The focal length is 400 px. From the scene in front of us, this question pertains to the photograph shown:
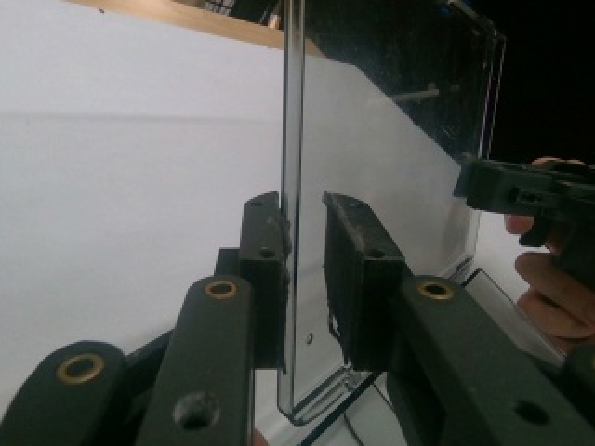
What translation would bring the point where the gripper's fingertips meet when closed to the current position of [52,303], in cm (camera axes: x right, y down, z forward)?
(-8.5, 2.2, 1.9)

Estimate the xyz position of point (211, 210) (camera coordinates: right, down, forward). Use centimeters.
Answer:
(-4.6, -0.6, 21.1)

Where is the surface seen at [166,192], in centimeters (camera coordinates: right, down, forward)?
(-6.7, -1.6, 20.1)

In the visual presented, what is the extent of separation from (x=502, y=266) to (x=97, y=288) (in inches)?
14.26

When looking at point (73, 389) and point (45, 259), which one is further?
point (45, 259)

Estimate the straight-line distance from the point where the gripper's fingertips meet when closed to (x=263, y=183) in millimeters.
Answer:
151

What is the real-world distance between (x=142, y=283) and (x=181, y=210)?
51 mm

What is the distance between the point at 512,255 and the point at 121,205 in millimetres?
389

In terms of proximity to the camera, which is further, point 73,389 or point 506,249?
point 506,249

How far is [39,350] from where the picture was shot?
120 mm

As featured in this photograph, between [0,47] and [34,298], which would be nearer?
[34,298]

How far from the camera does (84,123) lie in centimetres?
20.1

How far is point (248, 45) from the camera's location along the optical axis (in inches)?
16.91

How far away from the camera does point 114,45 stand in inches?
10.69

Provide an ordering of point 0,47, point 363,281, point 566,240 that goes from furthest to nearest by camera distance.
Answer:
point 566,240
point 0,47
point 363,281

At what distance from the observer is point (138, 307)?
5.89 inches

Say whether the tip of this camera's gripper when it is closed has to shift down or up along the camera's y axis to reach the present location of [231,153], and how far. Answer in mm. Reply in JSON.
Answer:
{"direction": "up", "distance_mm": 52}

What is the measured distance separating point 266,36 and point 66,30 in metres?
0.314

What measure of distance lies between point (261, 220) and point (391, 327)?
0.037 metres

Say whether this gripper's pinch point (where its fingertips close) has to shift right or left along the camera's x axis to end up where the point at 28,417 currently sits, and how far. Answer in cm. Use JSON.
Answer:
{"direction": "left", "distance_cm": 3.3}

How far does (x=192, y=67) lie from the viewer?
31.5 centimetres

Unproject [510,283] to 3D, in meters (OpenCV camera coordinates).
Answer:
(0.186, 0.053, 0.372)

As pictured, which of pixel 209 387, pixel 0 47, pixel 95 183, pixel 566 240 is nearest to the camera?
pixel 209 387

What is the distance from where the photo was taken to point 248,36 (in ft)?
1.554

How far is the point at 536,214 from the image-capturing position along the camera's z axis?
23.1cm

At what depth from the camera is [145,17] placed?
0.359 meters

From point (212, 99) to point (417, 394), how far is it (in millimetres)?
271
